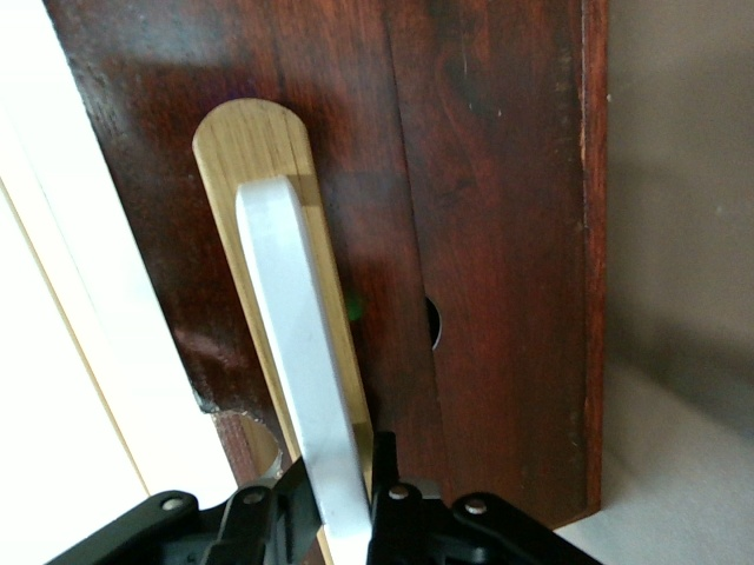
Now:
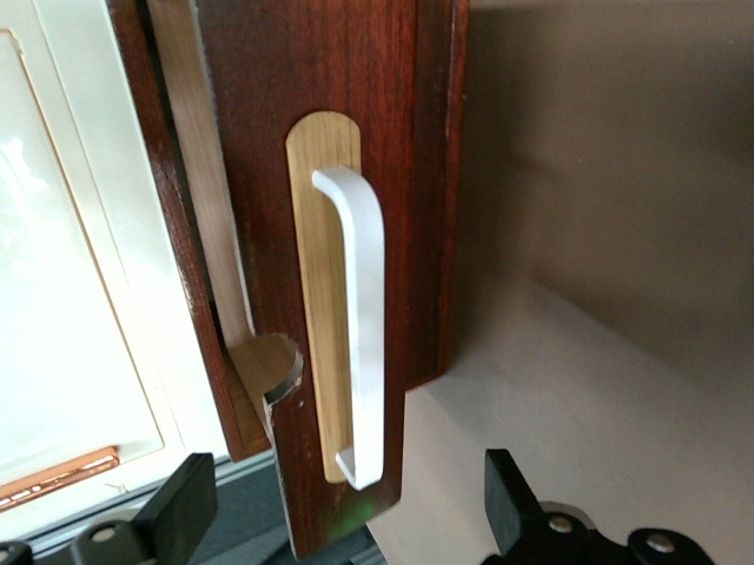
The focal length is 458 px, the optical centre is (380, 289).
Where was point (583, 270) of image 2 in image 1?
out of view
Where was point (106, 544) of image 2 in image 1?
on the gripper
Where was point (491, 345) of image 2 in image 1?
[682, 490]
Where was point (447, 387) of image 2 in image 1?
[602, 525]
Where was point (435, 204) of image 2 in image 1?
[570, 263]
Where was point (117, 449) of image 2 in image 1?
out of view
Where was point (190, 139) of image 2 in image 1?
hidden
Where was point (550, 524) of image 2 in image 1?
on the gripper
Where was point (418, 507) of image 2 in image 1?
out of view
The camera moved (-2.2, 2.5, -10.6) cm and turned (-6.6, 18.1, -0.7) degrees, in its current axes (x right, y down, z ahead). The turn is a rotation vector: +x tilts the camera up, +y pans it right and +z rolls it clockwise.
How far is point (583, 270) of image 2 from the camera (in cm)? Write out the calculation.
Same point in image 1: out of view, so can't triangulate
Depth ≈ 26.8 cm
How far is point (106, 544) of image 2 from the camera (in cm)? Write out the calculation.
Same point in image 1: it moves with the camera, so can't triangulate
Depth ≈ 9.7 cm
